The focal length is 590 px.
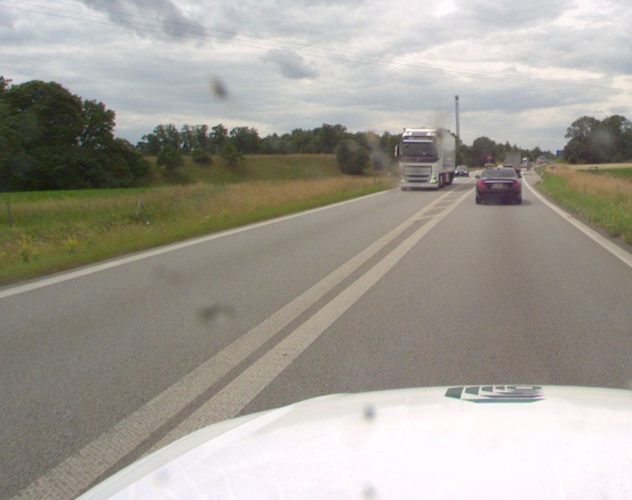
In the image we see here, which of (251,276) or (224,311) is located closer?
(224,311)

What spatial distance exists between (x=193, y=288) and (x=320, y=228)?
7.21 metres

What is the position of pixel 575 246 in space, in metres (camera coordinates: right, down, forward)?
(4.62, 0.02, 9.96)

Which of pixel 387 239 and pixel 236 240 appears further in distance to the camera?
pixel 236 240

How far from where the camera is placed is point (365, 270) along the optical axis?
8.76m

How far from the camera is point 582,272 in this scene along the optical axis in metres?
7.61

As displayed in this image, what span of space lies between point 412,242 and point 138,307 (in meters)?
5.55

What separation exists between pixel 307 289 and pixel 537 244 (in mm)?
4865

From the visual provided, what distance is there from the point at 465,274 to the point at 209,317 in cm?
327

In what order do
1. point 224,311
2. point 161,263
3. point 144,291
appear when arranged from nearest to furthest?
point 224,311, point 144,291, point 161,263

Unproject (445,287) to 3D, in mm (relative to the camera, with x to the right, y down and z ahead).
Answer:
(1593, 475, 7273)

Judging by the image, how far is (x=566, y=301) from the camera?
6171 millimetres

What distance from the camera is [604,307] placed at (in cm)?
576

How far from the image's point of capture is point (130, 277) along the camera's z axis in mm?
9758

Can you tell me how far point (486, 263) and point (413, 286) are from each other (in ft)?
6.35

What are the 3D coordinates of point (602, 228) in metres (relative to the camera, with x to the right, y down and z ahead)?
(6.41, -0.35, 12.36)

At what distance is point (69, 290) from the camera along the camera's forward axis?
894 centimetres

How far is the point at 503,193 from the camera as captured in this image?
68.7 feet

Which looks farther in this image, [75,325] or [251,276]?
[251,276]

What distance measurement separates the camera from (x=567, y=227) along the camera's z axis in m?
13.0

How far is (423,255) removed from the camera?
989 cm

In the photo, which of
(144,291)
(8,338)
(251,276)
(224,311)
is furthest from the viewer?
(251,276)

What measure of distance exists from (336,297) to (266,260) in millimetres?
3394
